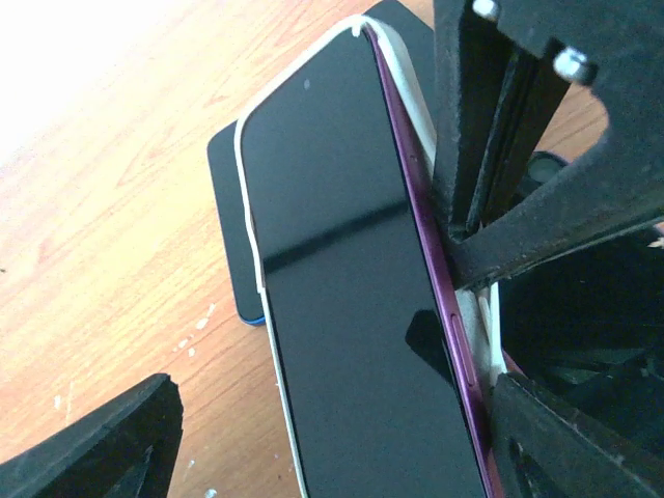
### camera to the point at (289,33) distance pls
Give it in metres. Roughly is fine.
0.31 m or so.

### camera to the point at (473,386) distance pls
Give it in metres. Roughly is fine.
0.09 m or so.

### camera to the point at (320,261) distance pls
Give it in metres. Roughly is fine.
0.13 m or so.

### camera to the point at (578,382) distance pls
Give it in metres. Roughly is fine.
0.14 m or so.

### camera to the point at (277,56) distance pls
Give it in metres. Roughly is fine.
0.31 m or so.

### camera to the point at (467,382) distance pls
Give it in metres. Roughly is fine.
0.09 m or so.

